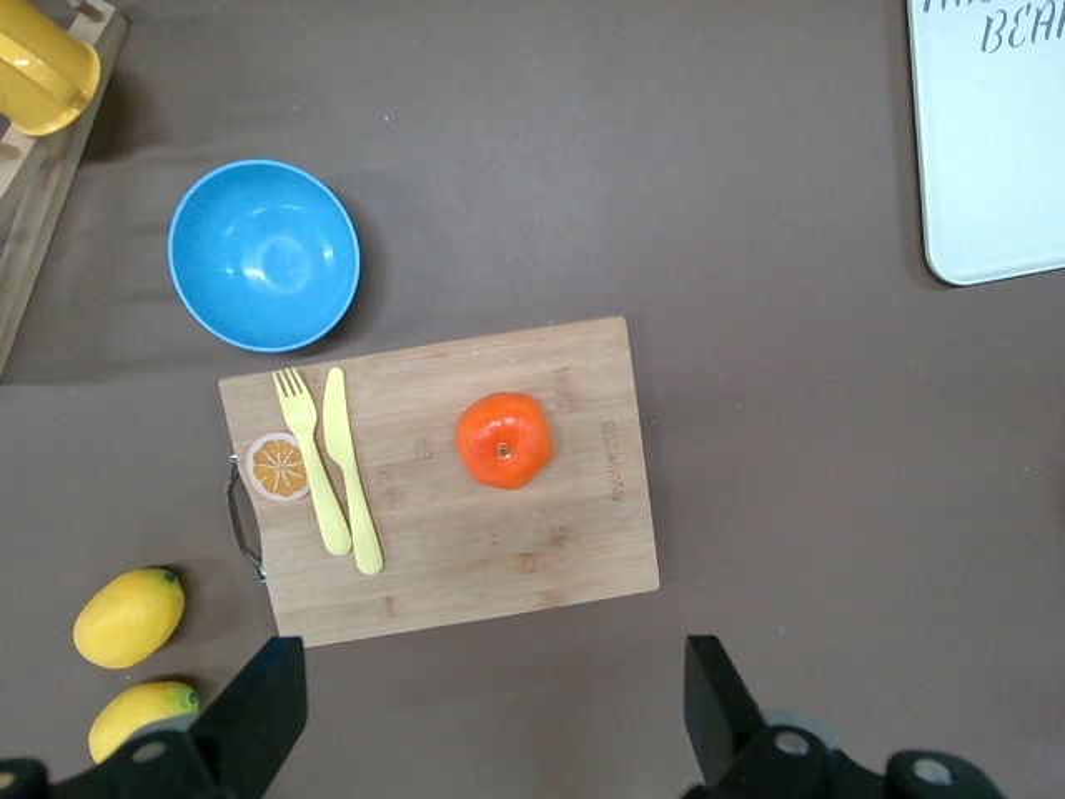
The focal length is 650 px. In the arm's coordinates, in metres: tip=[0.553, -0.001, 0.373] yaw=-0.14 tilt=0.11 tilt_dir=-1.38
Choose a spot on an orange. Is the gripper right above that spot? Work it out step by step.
Orange: at (503, 440)
Spot straight below the gripper: (508, 410)
Error right in the picture ≈ -0.004 m
Error up in the picture ≈ -0.021 m
Picture right, in the arm's axes = (cos(yaw), sin(yaw)) = (cos(-0.14), sin(-0.14)) = (0.990, -0.140)
Picture up, in the arm's axes = (-sin(yaw), cos(yaw)) = (0.140, 0.990)
Move = error right × picture right + error up × picture up = -0.004 × (0.990, -0.140) + (-0.021) × (0.140, 0.990) = (-0.007, -0.020) m
New position = tip + move = (0.553, -0.001) + (-0.007, -0.020) = (0.546, -0.021) m
Distance to move = √((-0.007)² + (-0.020)²) = 0.021 m
Lined up (within 0.02 m)? 0.021 ≥ 0.02, so no
